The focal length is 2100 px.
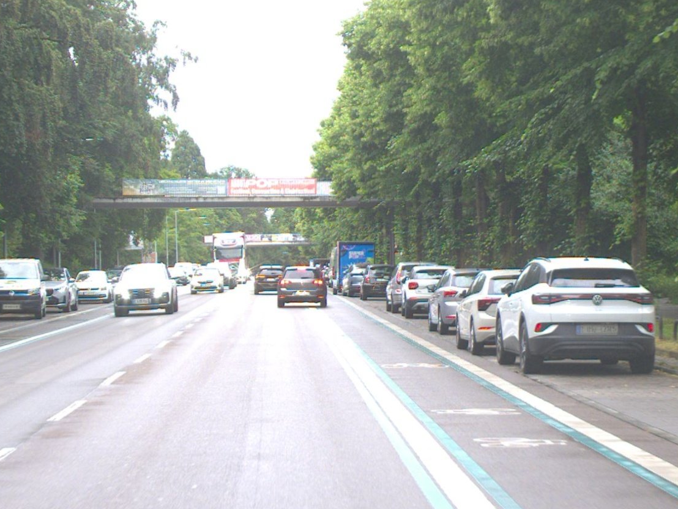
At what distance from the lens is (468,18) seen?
4916 cm

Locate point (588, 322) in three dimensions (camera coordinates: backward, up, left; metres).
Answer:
(-28.53, -0.91, -3.39)

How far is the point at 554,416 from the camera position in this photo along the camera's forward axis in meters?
21.0

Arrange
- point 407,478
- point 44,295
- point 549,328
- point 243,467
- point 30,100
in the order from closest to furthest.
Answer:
point 407,478 < point 243,467 < point 549,328 < point 30,100 < point 44,295

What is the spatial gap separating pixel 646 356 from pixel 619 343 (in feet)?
2.50

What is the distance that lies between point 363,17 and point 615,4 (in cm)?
3394

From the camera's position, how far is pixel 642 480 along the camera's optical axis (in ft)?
48.6

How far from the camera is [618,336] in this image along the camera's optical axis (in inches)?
1133

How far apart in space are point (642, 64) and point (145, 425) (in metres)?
16.6

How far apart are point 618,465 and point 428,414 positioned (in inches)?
213

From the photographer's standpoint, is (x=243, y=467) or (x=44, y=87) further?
(x=44, y=87)

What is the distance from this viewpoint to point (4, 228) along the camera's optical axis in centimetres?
7695

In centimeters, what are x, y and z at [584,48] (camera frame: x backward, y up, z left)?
(-4010, 390, -467)

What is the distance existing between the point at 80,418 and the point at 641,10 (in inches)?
659

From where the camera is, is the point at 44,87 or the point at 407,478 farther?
the point at 44,87

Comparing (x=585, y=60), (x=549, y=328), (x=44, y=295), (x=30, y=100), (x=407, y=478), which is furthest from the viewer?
(x=44, y=295)

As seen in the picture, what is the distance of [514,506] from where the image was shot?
13185mm

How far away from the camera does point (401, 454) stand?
54.9 feet

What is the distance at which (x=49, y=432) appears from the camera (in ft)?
62.0

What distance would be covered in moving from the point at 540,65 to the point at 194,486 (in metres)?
35.7

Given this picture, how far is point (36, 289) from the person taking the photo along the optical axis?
6756 cm

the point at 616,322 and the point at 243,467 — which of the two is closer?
the point at 243,467

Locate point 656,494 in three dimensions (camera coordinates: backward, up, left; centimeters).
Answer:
(-1393, -158, -211)
